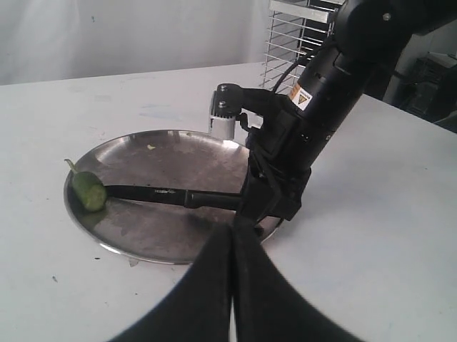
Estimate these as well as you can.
Question: Relative to where the hand is now, is the vegetable at <88, 191> left or right?
Answer: left

Question: After a 44 centimetres push forward along its pointing axis, is the end effector still shy of the vegetable at <88, 191>? (yes/no)
Answer: no

